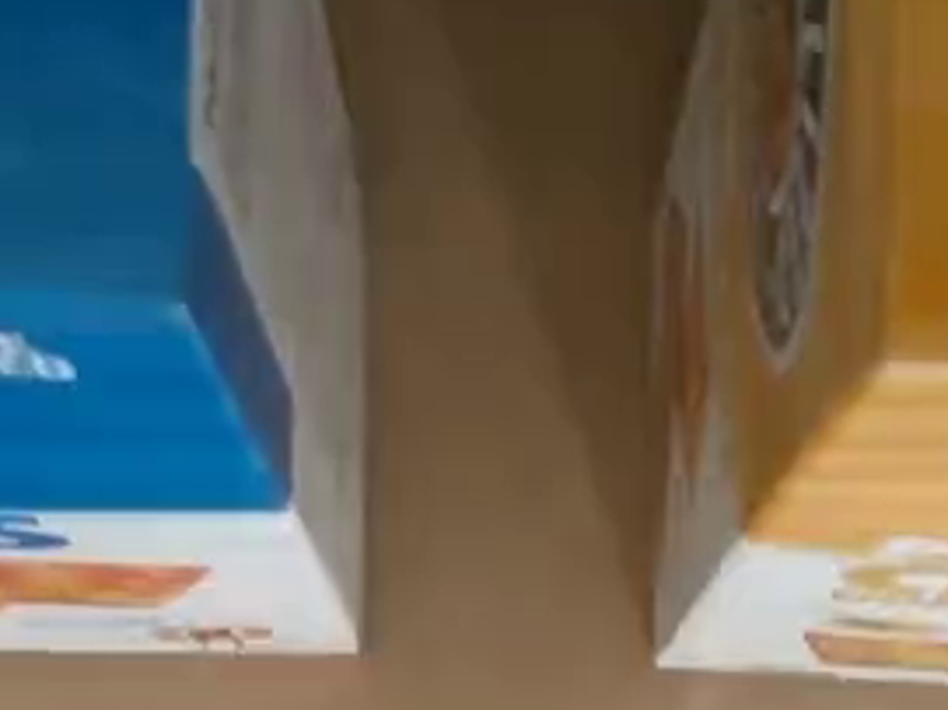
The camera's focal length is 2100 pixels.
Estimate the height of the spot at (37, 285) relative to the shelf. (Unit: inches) 8.3 inches
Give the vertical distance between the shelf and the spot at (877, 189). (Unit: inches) 8.2 inches
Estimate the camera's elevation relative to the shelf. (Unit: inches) 13.4 inches
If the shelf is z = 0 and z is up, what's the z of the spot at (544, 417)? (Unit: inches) 0.0 inches
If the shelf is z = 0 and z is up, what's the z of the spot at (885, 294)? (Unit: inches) 8.2 inches
